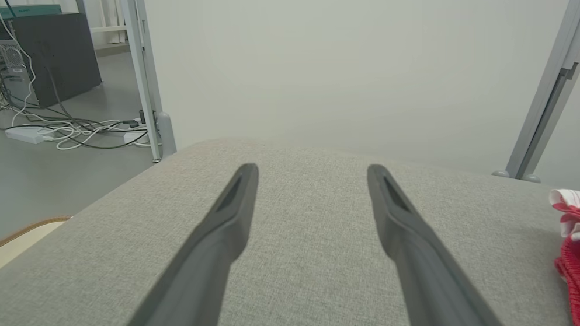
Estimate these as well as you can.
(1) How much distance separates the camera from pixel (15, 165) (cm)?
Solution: 115.2
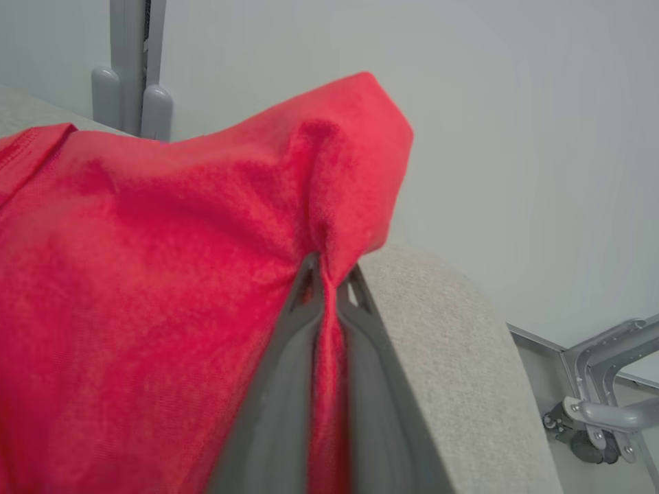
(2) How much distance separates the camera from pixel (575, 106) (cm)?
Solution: 41.7
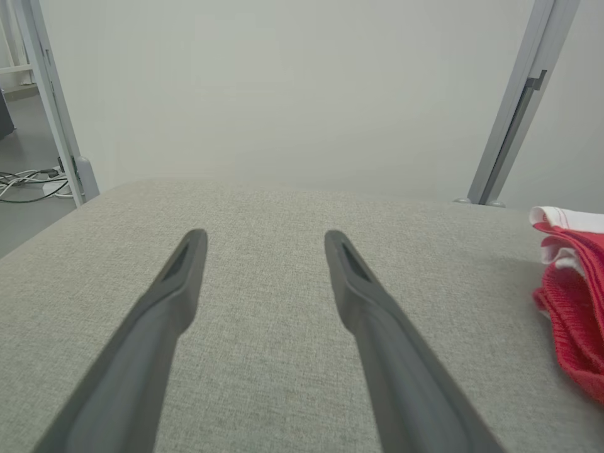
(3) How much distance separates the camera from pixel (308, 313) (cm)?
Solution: 22.5
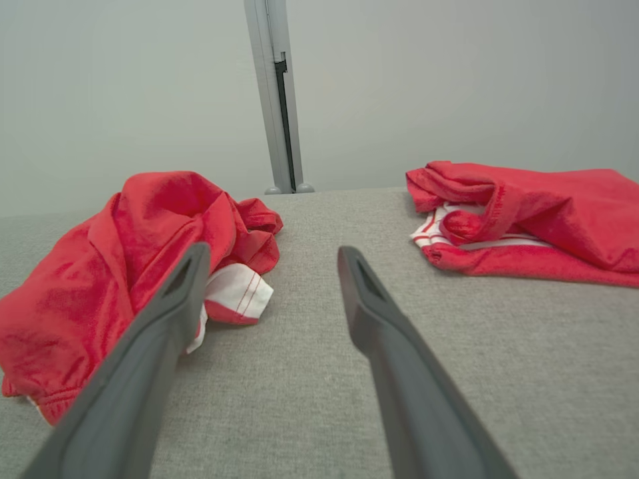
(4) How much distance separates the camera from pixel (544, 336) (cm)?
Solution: 20.7
